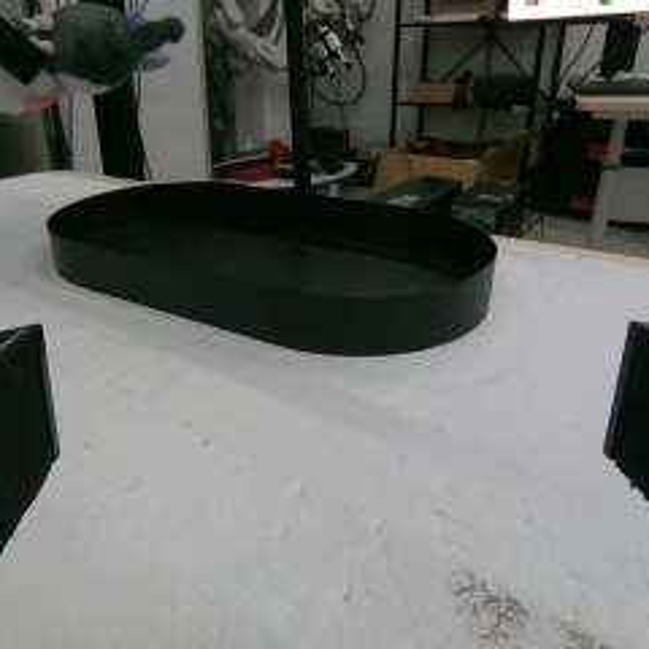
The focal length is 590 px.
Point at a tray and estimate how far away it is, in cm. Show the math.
Pixel: (328, 277)
Edge pixels: (52, 239), (489, 297)
Span in pixels = sqrt((489 - 52)^2 + (297 - 239)^2) = 441 px
True span: about 24.9 cm
Distance from the camera = focal length * true span / span in pixels = 590 * 24.9 / 441 = 33.3 cm
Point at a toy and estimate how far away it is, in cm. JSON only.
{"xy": [101, 47], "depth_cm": 36.6}
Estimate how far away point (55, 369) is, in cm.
26.9
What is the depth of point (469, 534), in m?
0.17
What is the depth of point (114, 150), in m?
1.49
